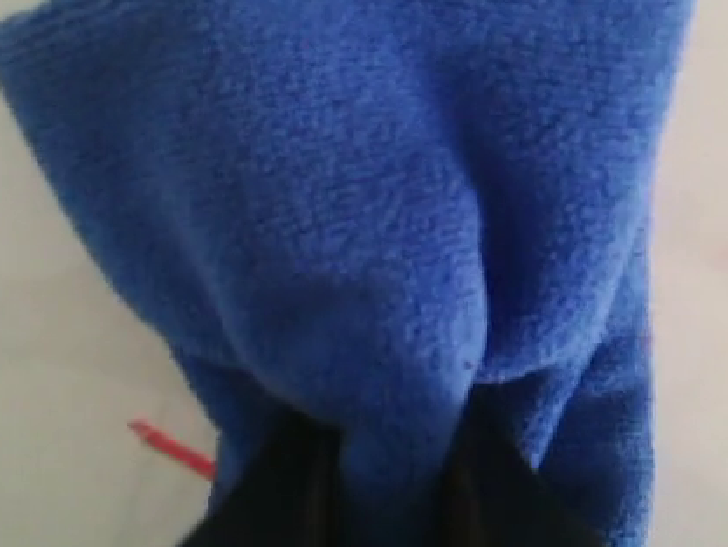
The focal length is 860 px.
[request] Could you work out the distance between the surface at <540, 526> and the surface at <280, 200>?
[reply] ~0.043 meters
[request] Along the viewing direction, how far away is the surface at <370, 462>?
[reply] ~0.089 meters
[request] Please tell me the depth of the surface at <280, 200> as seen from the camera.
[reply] ~0.094 meters
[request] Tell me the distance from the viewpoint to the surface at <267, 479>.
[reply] ~0.092 meters
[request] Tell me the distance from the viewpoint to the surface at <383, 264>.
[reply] ~0.093 meters
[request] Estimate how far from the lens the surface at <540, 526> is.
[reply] ~0.084 meters
